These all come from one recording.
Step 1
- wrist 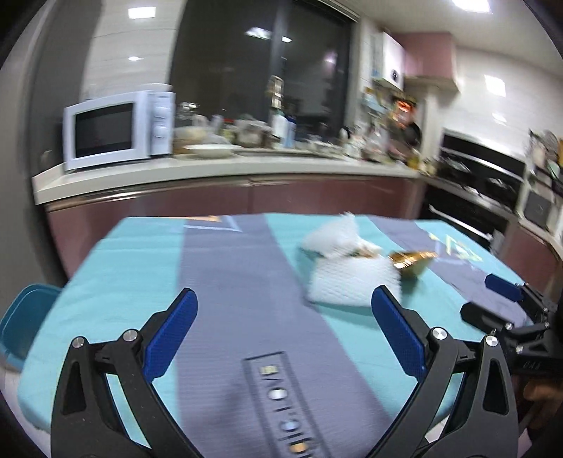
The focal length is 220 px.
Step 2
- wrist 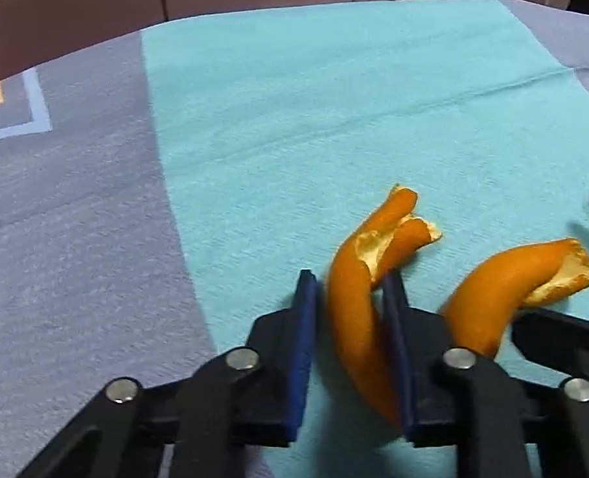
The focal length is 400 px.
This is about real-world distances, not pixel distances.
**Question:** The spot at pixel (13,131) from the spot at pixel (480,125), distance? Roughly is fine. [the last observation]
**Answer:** 257 mm

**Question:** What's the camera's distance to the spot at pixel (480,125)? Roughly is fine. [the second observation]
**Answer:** 181 mm

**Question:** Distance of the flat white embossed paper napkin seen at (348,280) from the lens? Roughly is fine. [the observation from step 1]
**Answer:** 244 mm

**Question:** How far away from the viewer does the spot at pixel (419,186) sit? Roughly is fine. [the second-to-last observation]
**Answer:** 1489 mm

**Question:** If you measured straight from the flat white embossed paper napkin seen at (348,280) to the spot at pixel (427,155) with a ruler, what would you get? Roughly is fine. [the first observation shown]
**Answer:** 2185 mm

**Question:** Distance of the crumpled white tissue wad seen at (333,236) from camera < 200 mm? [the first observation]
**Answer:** no

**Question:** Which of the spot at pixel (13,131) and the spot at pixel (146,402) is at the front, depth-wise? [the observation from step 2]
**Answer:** the spot at pixel (146,402)

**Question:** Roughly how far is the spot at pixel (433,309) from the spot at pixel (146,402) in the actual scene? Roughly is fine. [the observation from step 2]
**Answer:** 98 mm

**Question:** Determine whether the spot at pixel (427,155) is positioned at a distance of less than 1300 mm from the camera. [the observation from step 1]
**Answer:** no

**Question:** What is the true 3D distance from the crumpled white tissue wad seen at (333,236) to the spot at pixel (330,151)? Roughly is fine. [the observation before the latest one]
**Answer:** 1248 mm

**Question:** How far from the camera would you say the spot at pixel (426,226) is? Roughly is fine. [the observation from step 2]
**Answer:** 133 mm

